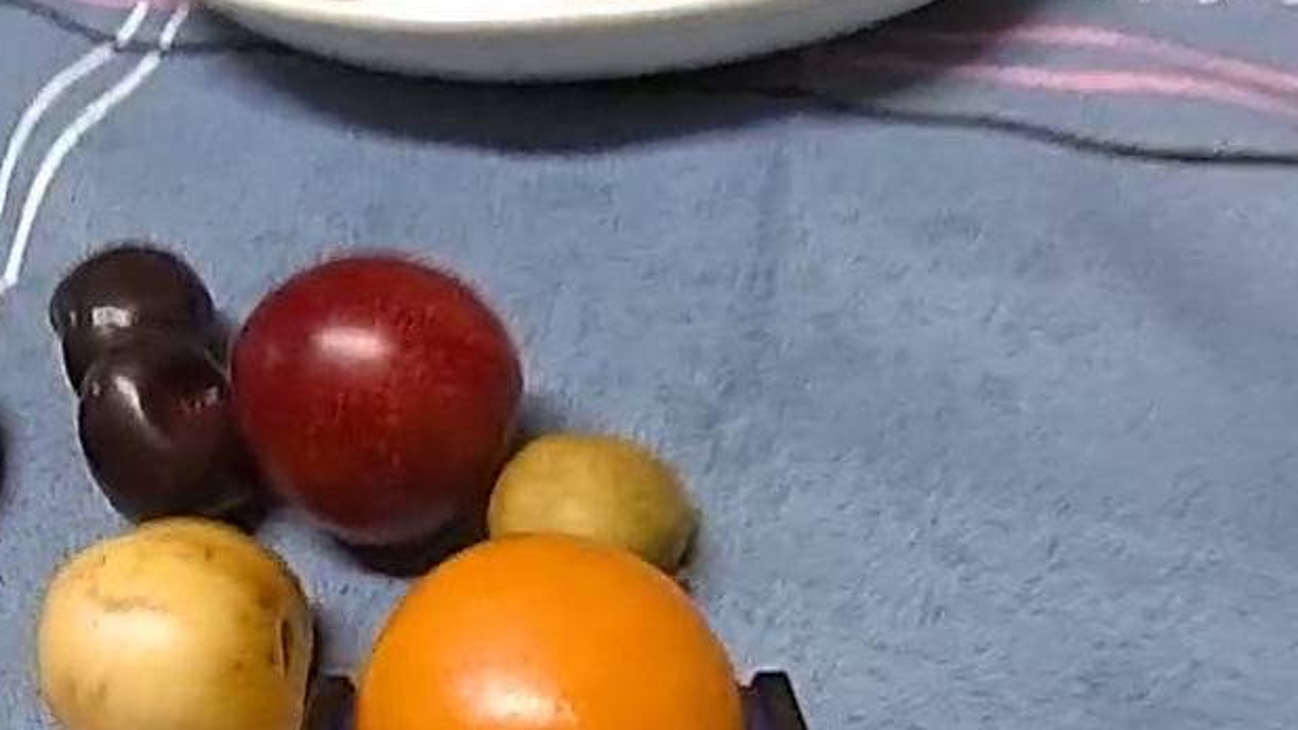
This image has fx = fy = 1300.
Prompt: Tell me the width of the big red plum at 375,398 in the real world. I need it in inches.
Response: 1.7

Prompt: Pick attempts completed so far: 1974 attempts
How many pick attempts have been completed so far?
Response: So far, 1974 pick attempts have been completed.

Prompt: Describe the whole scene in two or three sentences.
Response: Several round, fruit-like items in dark brown, red, yellow and orange are grouped on the left and bottom of a blue-grey cloth. The edge of a white dish shows at the top, and the cloth has white, pink and dark curved lines. Two dark gripper tips are visible at the bottom edge.

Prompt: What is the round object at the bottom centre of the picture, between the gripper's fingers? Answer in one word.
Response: Orange

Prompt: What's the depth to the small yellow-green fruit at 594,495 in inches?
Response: 6.7

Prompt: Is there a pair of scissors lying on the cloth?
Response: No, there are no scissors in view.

